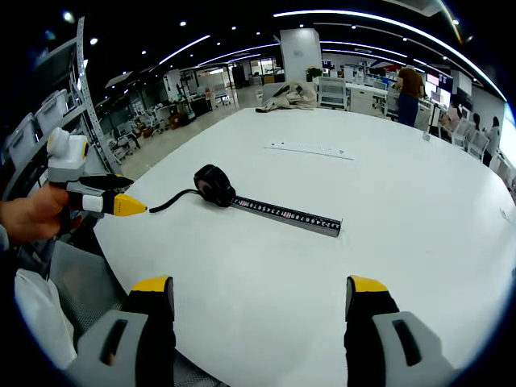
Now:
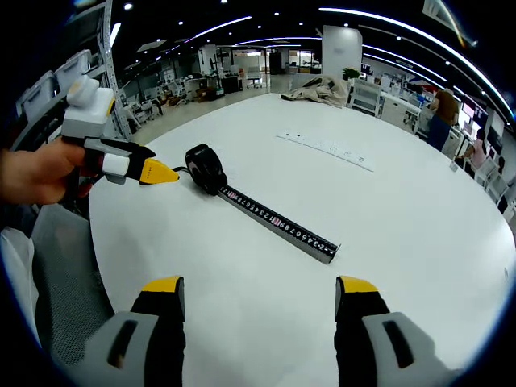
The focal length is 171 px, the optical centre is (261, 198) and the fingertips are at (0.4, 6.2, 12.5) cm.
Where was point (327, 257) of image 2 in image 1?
[335, 231]
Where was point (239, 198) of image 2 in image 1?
[250, 204]
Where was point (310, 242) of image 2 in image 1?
[319, 223]
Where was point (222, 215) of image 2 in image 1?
[239, 221]
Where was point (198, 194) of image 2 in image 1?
[212, 209]
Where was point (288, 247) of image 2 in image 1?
[301, 232]
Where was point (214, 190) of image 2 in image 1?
[226, 202]
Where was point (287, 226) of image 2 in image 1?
[297, 216]
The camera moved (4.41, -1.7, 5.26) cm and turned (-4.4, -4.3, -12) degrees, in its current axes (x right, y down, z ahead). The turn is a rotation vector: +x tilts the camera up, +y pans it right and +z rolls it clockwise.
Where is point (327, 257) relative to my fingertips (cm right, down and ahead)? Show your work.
Same point in image 1: (335, 231)
Lens distortion: small
Corrected for the turn = (335, 231) rotated by (4.4, 4.3, 12) degrees = (342, 235)
Disparity in y = 235 - 257 = -22 px
Pixels from centre = 235 - 198 = 37 px
Depth = (focal length * move down - pixels from centre * move ahead) / disparity = (171 * (-1.7) - 37 * 5.26) / (-22) = (-290.7 - 194.62) / (-22) = -485.32 / (-22) = 22.1 cm
Right of the camera: about 9.5 cm
Down from the camera: about 8.4 cm
Offset = (right, down, depth) - fingertips = (9.5, 8.4, 22.1) - (0.4, 6.2, 12.5) = (9.1, 2.2, 9.6) cm
Between the fingers? no
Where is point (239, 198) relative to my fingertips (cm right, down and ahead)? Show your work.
Same point in image 1: (250, 204)
Lens distortion: small
Corrected for the turn = (250, 204) rotated by (4.4, 4.3, 12) degrees = (263, 190)
Disparity in x = 263 - 239 = 24 px
Pixels from centre = 263 - 261 = 2 px
Depth = (focal length * move right - pixels from centre * move ahead) / disparity = (171 * 4.41 - 2 * 5.26) / 24 = (754.11 - 10.52) / 24 = 743.59 / 24 = 31.0 cm
Right of the camera = (x - centre x) * depth / focal length = (239 - 261) * 31.0 / 171 = -4.0 cm
Down from the camera = (y - centre y) * depth / focal length = (198 - 198) * 31.0 / 171 = 0.0 cm
Offset = (right, down, depth) - fingertips = (-4.0, 0.0, 31.0) - (0.4, 6.2, 12.5) = (-4.4, -6.2, 18.5) cm
Between the fingers? no
